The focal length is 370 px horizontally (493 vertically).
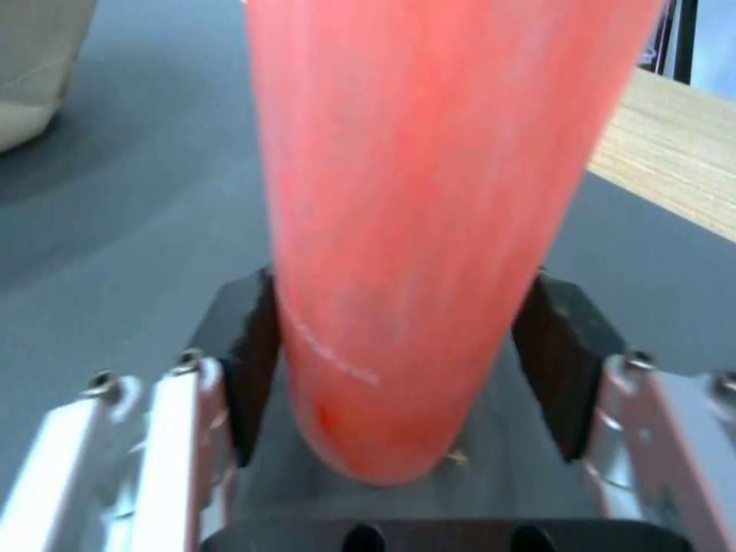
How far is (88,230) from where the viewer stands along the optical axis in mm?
164

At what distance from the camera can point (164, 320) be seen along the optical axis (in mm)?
143

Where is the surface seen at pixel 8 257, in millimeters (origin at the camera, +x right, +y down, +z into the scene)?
(-148, -5, 151)

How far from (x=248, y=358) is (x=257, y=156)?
5.69 inches

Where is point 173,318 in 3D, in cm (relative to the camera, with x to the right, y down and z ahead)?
(-7.6, 1.3, 14.4)

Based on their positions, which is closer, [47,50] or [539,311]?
[539,311]

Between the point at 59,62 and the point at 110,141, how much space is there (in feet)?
0.150

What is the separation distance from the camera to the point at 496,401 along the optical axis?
13.9 centimetres

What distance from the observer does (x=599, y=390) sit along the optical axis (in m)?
0.087

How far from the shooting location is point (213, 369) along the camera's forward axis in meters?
0.081

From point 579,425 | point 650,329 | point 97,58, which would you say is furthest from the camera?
point 97,58

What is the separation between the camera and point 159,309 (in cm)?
14.5

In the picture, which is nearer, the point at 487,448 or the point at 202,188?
the point at 487,448

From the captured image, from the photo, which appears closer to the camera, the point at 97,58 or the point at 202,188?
the point at 202,188

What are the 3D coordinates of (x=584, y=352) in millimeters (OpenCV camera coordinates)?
(50, 14, 87)

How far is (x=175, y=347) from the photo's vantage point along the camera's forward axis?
0.136 meters

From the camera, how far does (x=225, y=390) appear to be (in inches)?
3.29

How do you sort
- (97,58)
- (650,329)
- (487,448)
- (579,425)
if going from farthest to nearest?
1. (97,58)
2. (650,329)
3. (487,448)
4. (579,425)

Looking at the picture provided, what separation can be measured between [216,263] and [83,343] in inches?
2.04

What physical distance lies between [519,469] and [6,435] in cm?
16.1

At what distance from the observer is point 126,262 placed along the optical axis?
0.157m

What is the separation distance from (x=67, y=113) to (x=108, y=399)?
0.201 metres

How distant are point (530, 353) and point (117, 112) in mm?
241
